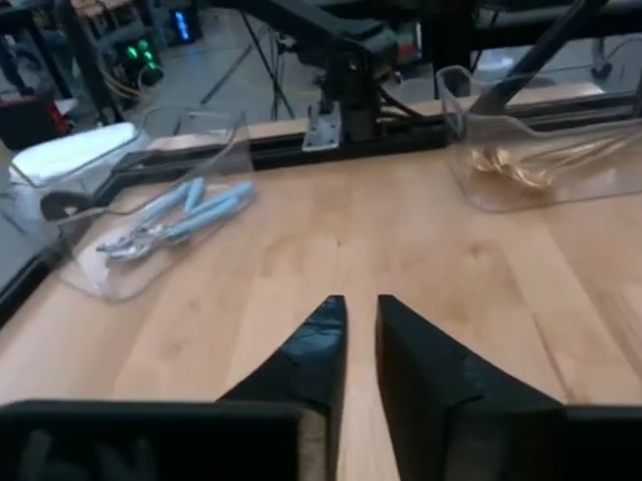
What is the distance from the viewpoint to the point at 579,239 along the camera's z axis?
0.39 metres

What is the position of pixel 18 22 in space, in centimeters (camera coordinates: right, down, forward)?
(-227.2, -164.0, 322.4)

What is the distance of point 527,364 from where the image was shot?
0.30m

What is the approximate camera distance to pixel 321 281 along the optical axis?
1.342 feet

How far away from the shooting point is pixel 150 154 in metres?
0.69

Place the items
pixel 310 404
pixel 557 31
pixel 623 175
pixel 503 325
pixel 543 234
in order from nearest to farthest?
1. pixel 310 404
2. pixel 503 325
3. pixel 543 234
4. pixel 623 175
5. pixel 557 31

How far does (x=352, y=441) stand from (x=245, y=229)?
293 millimetres

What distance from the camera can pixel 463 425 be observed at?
5.9cm

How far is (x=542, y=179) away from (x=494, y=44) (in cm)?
61.8

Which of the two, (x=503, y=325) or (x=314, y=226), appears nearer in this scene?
(x=503, y=325)

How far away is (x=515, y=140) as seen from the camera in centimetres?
46.4

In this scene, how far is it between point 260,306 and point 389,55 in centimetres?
35.4

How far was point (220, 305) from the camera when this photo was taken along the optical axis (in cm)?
40.8

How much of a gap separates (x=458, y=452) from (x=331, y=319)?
0.119ft

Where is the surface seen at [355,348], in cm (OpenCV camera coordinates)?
(2.6, 8.4, 33.7)

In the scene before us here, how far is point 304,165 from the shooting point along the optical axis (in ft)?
2.04

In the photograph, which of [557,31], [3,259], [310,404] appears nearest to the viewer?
[310,404]

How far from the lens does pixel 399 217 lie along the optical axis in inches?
18.59

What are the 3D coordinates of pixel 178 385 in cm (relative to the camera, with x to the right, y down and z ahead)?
(-11.2, 11.4, 33.8)

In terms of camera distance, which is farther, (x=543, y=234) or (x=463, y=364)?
(x=543, y=234)

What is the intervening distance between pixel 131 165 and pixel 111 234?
0.18 metres

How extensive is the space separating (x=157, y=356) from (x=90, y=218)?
0.29m

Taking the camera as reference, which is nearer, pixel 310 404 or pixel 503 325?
pixel 310 404
